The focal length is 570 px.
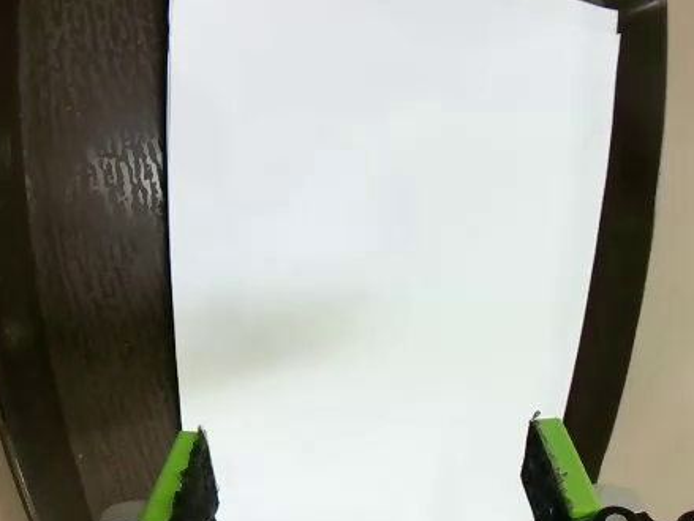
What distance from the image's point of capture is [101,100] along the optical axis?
147 mm

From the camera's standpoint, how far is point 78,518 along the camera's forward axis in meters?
0.170

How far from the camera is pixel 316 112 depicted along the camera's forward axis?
0.179 metres

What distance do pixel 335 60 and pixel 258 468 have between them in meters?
0.148

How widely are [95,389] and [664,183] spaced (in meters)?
0.334

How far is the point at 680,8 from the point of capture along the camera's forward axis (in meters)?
0.292

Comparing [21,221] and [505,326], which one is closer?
[21,221]

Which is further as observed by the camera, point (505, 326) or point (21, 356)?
point (505, 326)

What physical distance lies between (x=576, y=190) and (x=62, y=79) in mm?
226

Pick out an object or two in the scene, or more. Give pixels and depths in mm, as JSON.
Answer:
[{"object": "sheets", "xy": [388, 221], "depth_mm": 205}]

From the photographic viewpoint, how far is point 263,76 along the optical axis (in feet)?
0.544

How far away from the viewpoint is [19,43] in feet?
0.423

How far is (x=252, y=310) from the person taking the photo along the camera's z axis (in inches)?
7.29

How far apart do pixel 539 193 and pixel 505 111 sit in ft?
0.149

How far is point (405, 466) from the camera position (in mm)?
247

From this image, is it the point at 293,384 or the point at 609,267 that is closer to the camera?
the point at 293,384

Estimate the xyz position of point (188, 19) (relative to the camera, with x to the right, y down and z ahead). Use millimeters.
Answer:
(-45, -69, 149)

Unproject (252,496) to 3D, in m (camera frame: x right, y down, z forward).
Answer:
(-0.036, 0.091, 0.205)
